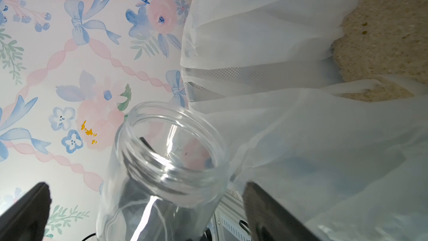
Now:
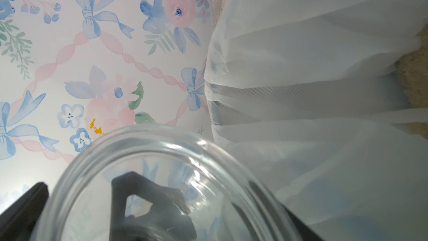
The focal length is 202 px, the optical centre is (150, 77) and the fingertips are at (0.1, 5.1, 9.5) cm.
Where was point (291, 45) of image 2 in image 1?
[243, 32]
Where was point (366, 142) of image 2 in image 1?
[302, 104]
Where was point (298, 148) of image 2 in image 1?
[255, 114]
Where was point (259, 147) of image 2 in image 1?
[225, 116]
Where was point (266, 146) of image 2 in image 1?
[231, 115]
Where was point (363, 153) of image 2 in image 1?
[300, 112]
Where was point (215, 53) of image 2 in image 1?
[187, 42]
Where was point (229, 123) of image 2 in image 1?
[202, 100]
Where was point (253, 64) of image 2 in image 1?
[216, 48]
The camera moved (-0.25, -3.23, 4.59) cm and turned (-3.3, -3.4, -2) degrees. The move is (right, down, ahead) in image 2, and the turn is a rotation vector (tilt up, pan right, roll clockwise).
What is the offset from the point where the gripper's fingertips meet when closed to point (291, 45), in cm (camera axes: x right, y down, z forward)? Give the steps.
Same point in image 1: (243, 32)
Lens distortion: small
Corrected for the turn = (243, 32) rotated by (3.3, 3.4, 2) degrees = (261, 22)
Parallax in x = 261 - 291 = -30 px
Pixels from centre = 261 - 150 = 111 px
Depth = (focal length * move right - pixels from centre * move ahead) / parallax = (202 * (-0.25) - 111 * 4.59) / (-30) = (-50.5 - 509.49) / (-30) = -559.99 / (-30) = 18.7 cm
Right of the camera ~ 13.2 cm
Down from the camera ~ -2.8 cm
Offset = (right, down, depth) - fingertips = (13.2, -2.8, 18.7) - (0.1, 5.1, 9.5) = (13.1, -7.9, 9.2) cm
Would the fingertips close on that exact spot? no
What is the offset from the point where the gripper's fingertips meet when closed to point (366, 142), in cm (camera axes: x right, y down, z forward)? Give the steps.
Same point in image 1: (302, 104)
Lens distortion: small
Corrected for the turn = (302, 104) rotated by (3.3, 3.4, 2) degrees = (320, 99)
Parallax in x = 320 - 366 = -46 px
Pixels from centre = 320 - 150 = 170 px
Depth = (focal length * move right - pixels from centre * move ahead) / parallax = (202 * (-0.25) - 170 * 4.59) / (-46) = (-50.5 - 780.3) / (-46) = -830.8 / (-46) = 18.1 cm
Right of the camera ~ 19.4 cm
Down from the camera ~ 5.4 cm
Offset = (right, down, depth) - fingertips = (19.4, 5.4, 18.1) - (0.1, 5.1, 9.5) = (19.3, 0.3, 8.6) cm
Would the fingertips close on that exact spot? no
